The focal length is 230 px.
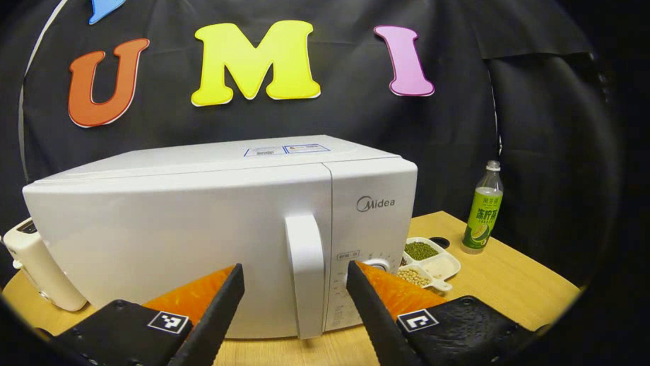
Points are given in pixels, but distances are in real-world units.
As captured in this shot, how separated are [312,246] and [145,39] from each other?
0.709 metres

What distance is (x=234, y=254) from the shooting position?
0.488 ft

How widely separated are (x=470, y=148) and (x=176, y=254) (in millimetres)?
834

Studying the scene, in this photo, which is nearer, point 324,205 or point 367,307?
point 367,307

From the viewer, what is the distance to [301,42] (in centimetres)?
50.9

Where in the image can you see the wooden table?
(504, 279)

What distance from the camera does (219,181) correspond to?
13.2cm

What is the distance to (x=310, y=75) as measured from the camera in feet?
1.771

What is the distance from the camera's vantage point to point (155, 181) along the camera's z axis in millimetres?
123

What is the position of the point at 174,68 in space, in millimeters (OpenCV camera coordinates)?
(-377, -331, 408)

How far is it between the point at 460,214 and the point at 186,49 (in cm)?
105.3

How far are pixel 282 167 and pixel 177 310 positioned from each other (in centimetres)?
11.9

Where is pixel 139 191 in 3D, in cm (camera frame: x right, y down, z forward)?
(-12.5, 0.9, 11.6)

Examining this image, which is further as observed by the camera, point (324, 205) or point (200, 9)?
point (200, 9)

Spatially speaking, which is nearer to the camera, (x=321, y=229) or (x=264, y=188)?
(x=264, y=188)

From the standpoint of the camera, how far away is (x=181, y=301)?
83 millimetres

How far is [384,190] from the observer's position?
0.160m

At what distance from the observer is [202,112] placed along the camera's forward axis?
0.468 m
